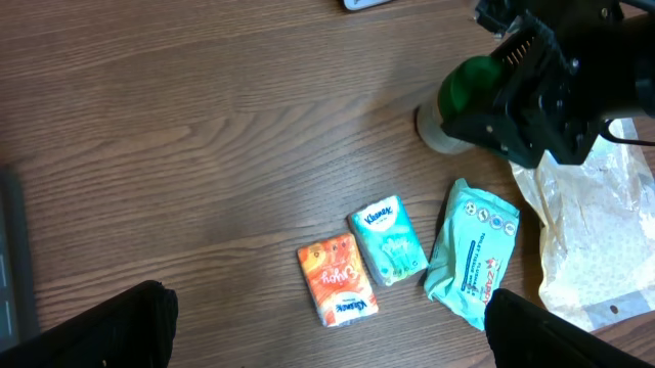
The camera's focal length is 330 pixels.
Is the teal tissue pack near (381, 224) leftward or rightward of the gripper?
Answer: right
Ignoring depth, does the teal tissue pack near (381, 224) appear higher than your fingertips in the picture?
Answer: yes
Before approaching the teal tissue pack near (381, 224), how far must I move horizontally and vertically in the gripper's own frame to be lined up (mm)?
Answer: right: 47 mm, then down: 93 mm
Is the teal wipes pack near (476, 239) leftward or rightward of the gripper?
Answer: right
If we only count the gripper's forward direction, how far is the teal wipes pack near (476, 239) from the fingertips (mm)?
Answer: 190 mm
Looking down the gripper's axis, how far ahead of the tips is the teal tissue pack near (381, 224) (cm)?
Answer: 18.5 cm
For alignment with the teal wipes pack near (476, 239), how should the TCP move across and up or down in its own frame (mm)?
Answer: right: 140 mm, then down: 114 mm
